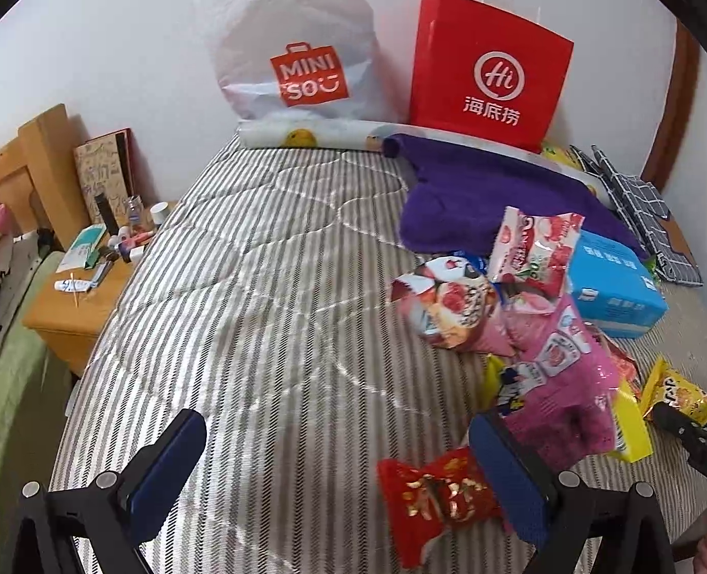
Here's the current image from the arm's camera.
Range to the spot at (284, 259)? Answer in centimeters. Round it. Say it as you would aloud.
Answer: Twenty-five centimetres
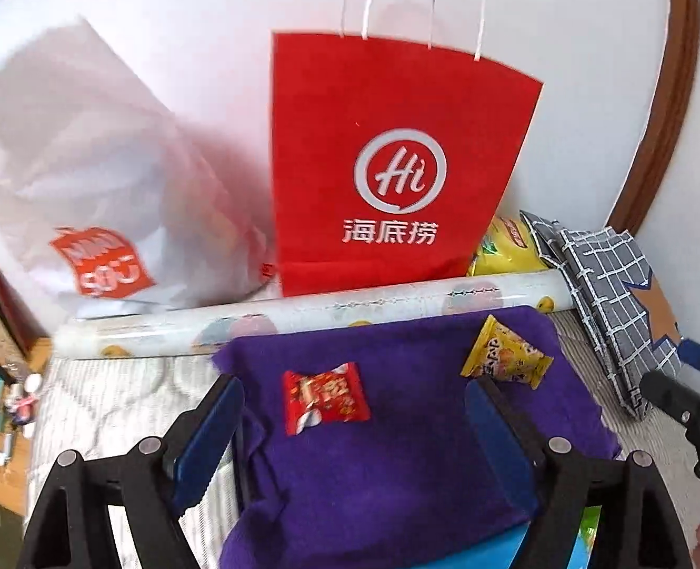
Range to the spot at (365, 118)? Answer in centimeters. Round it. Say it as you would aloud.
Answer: Twenty-three centimetres
